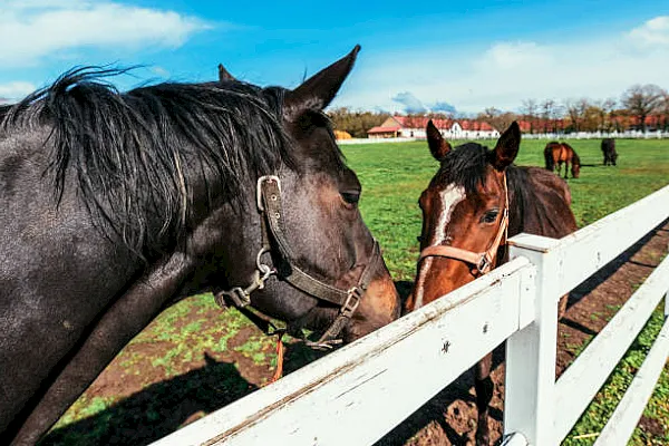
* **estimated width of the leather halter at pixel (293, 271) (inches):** 13
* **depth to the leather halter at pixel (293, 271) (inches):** 41
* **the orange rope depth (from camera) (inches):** 50
